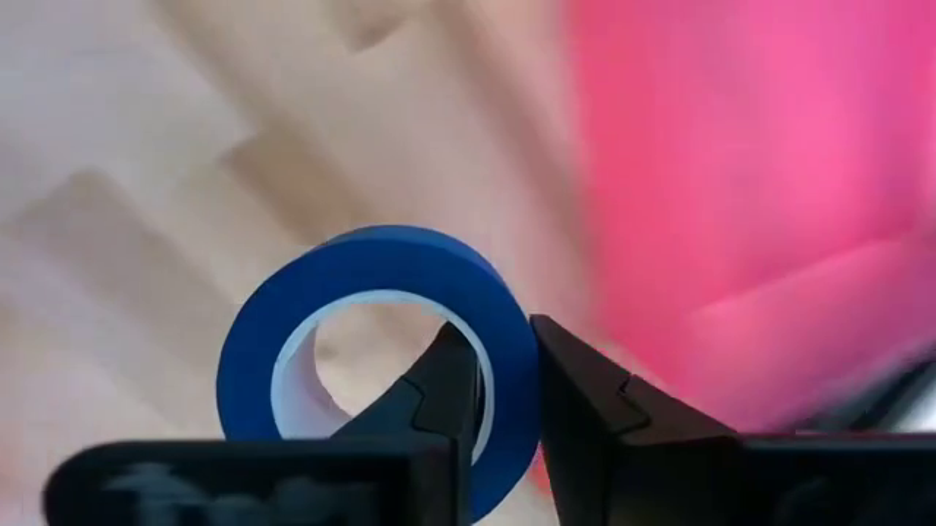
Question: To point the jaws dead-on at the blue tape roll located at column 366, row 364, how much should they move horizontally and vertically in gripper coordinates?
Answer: 4.9 centimeters to the left / 4.7 centimeters down.

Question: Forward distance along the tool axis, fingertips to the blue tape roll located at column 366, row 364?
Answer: 6.2 centimeters.

